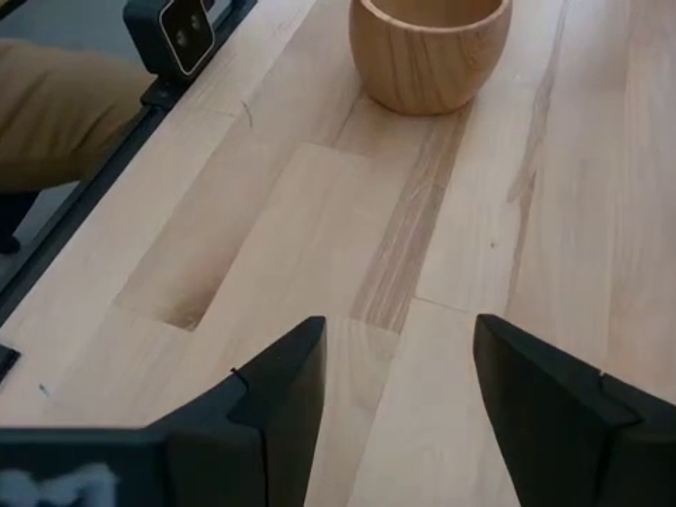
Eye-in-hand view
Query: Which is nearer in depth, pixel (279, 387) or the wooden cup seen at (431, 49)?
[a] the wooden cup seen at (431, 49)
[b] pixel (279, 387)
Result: b
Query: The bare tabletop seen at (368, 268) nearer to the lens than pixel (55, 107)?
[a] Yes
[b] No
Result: a
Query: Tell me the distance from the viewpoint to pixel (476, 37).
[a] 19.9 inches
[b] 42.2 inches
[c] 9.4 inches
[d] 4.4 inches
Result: c
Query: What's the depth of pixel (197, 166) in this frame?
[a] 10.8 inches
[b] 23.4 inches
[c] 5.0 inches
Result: a
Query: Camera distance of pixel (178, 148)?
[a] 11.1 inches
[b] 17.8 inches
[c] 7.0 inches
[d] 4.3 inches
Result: a
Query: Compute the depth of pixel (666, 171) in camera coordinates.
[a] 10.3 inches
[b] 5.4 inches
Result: a
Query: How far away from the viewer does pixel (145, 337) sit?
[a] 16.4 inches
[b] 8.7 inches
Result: b
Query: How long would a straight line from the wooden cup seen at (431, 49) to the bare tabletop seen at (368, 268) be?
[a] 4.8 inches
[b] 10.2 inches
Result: a
